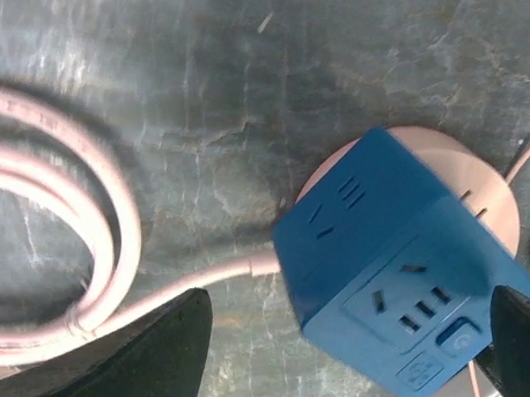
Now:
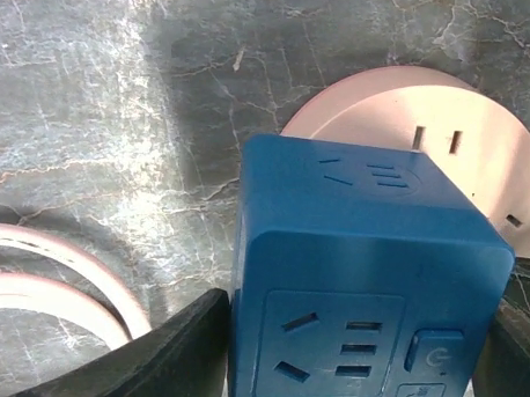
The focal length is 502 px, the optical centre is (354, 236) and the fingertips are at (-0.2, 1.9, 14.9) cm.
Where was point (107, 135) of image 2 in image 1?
[128, 63]
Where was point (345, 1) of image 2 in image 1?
out of view
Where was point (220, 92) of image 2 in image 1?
[242, 48]
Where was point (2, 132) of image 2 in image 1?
[27, 38]
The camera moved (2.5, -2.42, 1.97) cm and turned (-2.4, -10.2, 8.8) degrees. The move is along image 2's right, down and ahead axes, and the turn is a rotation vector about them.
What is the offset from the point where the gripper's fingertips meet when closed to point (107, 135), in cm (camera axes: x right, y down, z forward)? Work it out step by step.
In image 1: (128, 63)
Lens distortion: small
Corrected for the turn = (128, 63) rotated by (2.4, 10.2, -8.8) degrees = (202, 80)
Shift in x = 202 − 107 = 95 px
Pixels from centre = 202 − 354 = -152 px
Depth = (focal length × move right − pixels from centre × move ahead) ÷ shift = (502 × 2.5 − (-152) × 1.97) ÷ 95 = (1255 − (-299.44)) ÷ 95 = 1554.44 ÷ 95 = 16.4 cm
Right of the camera = (x − centre x) × depth ÷ focal length = (107 − 354) × 16.4 ÷ 502 = -8.1 cm
Down from the camera = (y − centre y) × depth ÷ focal length = (135 − 236) × 16.4 ÷ 502 = -3.3 cm
Offset = (right, down, depth) − fingertips = (-8.1, -3.3, 16.4) − (-0.2, 1.9, 14.9) = (-7.9, -5.2, 1.5) cm
Between the fingers? no
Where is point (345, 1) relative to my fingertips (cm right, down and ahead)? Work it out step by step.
In image 1: out of view, so can't triangulate
Estimated depth ≈ 15.9 cm
Right of the camera = (x − centre x) × depth ÷ focal length = (345 − 354) × 15.9 ÷ 502 = -0.3 cm
Down from the camera = (y − centre y) × depth ÷ focal length = (1 − 236) × 15.9 ÷ 502 = -7.4 cm
Offset = (right, down, depth) − fingertips = (-0.3, -7.4, 15.9) − (-0.2, 1.9, 14.9) = (-0.1, -9.3, 1.0) cm
Between the fingers? no
